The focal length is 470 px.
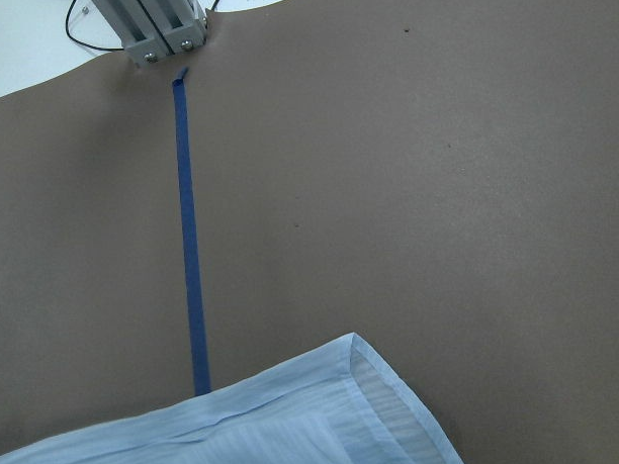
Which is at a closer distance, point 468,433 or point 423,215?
point 468,433

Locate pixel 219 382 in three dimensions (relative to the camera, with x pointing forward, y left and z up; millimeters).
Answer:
(274, 52, -88)

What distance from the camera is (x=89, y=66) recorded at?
42.0 cm

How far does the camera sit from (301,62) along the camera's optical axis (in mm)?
364

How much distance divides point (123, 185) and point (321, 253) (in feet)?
0.548

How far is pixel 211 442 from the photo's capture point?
256 millimetres

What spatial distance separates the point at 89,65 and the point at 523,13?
1.188 feet

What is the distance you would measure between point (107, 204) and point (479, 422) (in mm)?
288

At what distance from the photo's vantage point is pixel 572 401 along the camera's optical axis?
0.747ft

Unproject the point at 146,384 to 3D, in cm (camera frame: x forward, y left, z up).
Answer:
(28.4, 9.9, -9.3)

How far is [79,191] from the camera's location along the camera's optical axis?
0.362m

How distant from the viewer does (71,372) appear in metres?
0.300

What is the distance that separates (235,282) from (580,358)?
19.8 cm

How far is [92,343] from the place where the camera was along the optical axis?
30.5cm

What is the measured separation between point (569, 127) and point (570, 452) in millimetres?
186

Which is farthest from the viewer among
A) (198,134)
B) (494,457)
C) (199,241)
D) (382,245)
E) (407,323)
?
(198,134)

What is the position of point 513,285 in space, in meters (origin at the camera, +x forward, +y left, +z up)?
(0.258, -0.112, -0.030)

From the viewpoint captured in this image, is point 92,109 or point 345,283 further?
point 92,109

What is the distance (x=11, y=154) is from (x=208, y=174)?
0.631 ft

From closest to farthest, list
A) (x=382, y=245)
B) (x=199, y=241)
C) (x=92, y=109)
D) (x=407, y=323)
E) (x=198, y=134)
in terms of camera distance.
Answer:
(x=407, y=323)
(x=382, y=245)
(x=199, y=241)
(x=198, y=134)
(x=92, y=109)

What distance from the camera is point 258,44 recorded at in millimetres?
383

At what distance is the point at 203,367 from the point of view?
0.280 m

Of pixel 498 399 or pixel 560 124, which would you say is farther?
pixel 560 124
